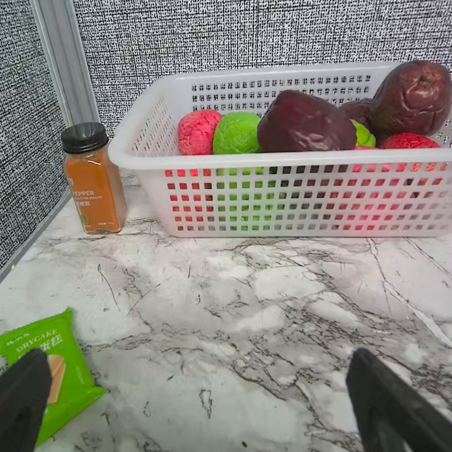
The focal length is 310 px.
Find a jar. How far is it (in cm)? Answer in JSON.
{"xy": [92, 174], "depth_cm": 29.1}
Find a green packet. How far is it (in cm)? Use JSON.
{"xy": [74, 392], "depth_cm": 19.0}
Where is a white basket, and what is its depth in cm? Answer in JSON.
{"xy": [338, 193], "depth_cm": 25.0}
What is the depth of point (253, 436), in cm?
17.7
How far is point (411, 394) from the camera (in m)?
0.07
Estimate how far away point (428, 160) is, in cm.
21.2
